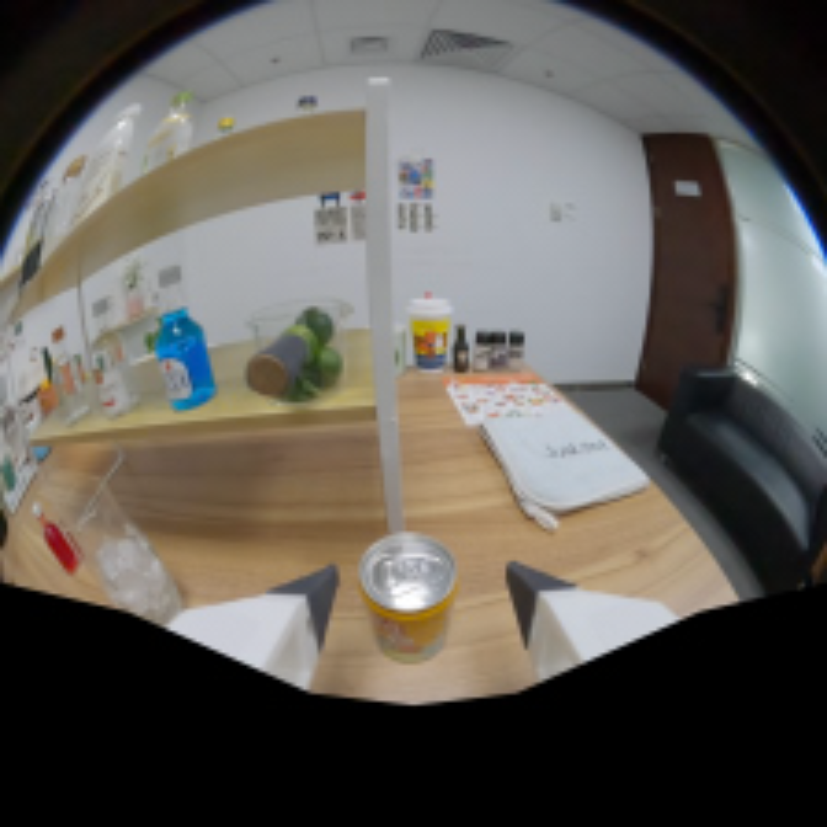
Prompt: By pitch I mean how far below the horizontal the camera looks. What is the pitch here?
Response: 28 degrees

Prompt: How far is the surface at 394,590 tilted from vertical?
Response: 85 degrees

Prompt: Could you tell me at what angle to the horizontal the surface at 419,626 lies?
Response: 88 degrees

